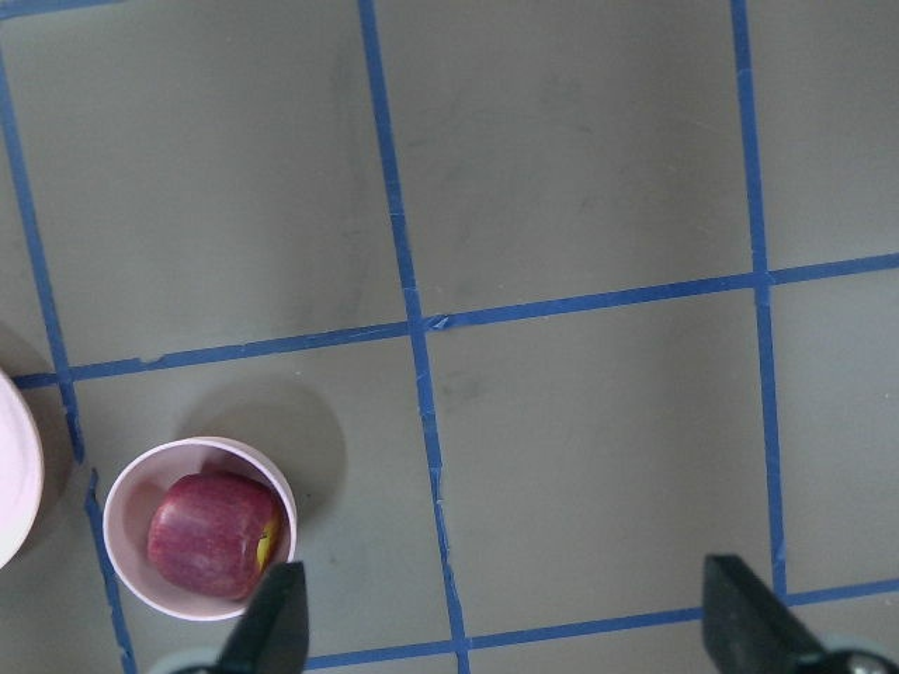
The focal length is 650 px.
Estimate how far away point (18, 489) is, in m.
0.45
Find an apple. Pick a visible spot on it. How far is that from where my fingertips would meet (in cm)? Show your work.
Where the fingertips would meet: pixel (501, 574), depth ≈ 16.0 cm
Apple: pixel (208, 532), depth ≈ 38.8 cm
Ahead = object depth - fingertip depth = 38.8 - 16.0 = 22.8 cm
Right of the fingertips ≈ -15.7 cm
Down from the fingertips ≈ 5.8 cm
Straight-line distance = √(ahead² + right² + down²) = √(22.8² + (-15.7)² + 5.8²) = 28.3 cm
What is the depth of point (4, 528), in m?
0.45
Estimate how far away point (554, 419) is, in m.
0.45
